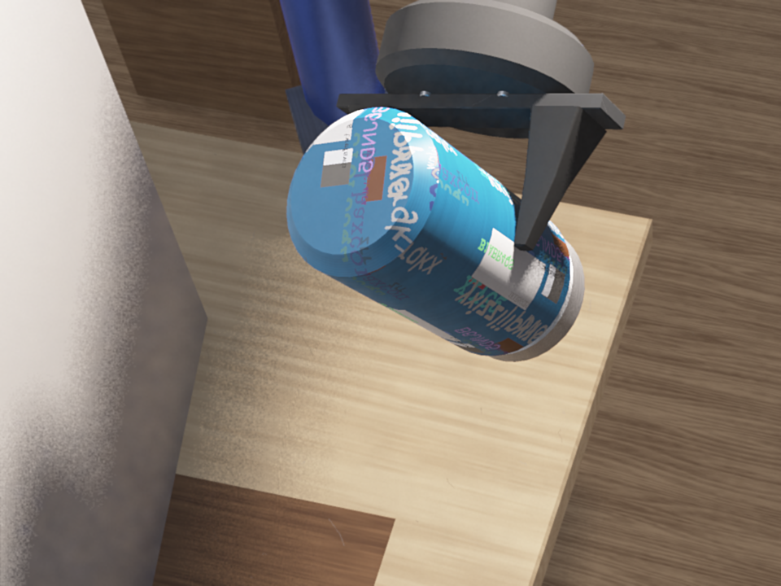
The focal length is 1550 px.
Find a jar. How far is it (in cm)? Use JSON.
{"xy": [430, 238], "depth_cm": 51.4}
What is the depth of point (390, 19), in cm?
57.7
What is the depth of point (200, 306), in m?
1.011
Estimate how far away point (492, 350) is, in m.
0.592
